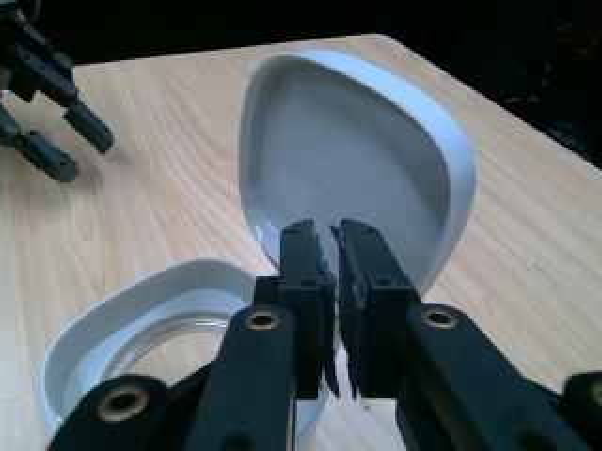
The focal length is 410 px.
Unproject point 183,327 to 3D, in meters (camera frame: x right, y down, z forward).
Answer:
(-0.071, 0.062, 0.244)

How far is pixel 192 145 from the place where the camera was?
375mm

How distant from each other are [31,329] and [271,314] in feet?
0.733

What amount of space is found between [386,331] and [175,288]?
0.670 ft

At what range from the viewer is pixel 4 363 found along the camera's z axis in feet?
0.707

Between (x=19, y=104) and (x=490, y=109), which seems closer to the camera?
(x=19, y=104)

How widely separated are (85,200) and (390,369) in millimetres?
298

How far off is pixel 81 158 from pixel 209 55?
0.793ft

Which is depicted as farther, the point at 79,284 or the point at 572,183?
the point at 572,183

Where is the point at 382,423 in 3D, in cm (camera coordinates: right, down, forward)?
(4.4, 10.6, 21.8)

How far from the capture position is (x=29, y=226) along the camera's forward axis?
28.4 cm

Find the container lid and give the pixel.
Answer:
(356, 160)

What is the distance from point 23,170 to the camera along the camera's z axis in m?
0.322

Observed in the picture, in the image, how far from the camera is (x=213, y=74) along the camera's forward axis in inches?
18.74

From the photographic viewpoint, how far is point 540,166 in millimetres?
416

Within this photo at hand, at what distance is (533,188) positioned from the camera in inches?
15.20

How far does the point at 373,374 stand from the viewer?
0.079 metres

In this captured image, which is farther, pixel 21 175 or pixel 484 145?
pixel 484 145
